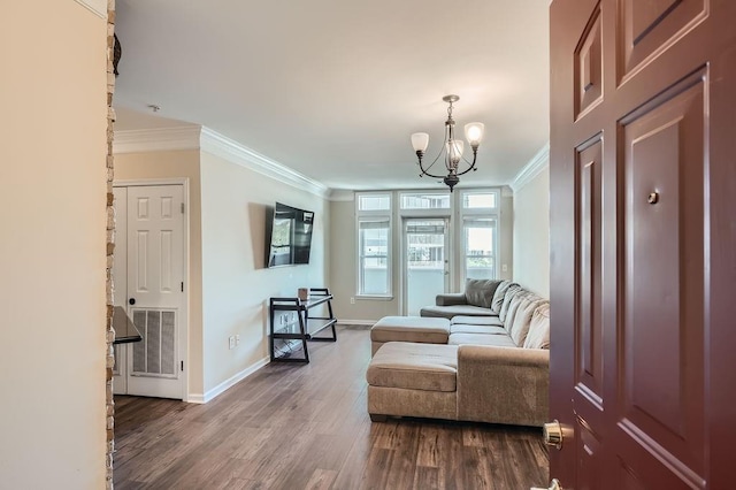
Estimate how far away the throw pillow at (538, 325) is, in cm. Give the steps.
Endpoints: (544, 302), (543, 349)
Real size ≈ 37.4 cm
Size in pixels = √((544 − 543)² + (349 − 302)²) = 47 px
Focal length ≈ 410 px
Distance from the camera = focal length × real size / size in pixels = 410 × 37.4 / 47 = 326.3 cm
